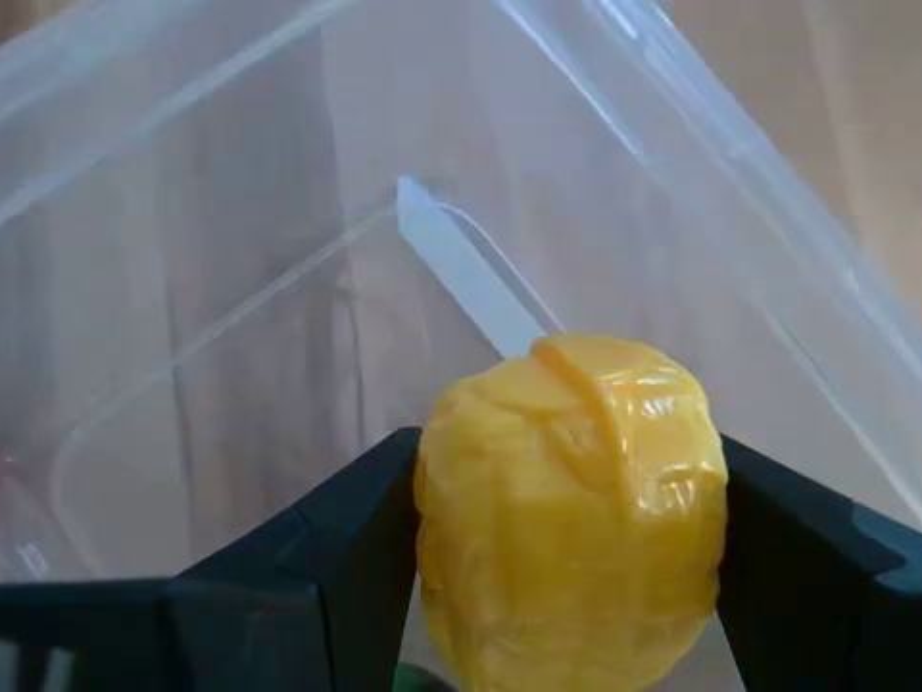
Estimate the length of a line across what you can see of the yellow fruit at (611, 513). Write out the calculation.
Real span ≈ 4.1 cm
Edges: (421, 513), (725, 513)
Span in pixels = 725 - 421 = 304 px
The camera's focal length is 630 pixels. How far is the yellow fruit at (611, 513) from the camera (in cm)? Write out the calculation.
Distance from the camera = focal length × real span / span in pixels = 630 × 4.1 / 304 = 8.5 cm
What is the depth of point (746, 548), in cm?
8.3
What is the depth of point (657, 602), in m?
0.081
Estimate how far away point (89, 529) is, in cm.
14.1
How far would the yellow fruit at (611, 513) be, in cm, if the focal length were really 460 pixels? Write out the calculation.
Distance from the camera = focal length × real span / span in pixels = 460 × 4.1 / 304 = 6.2 cm
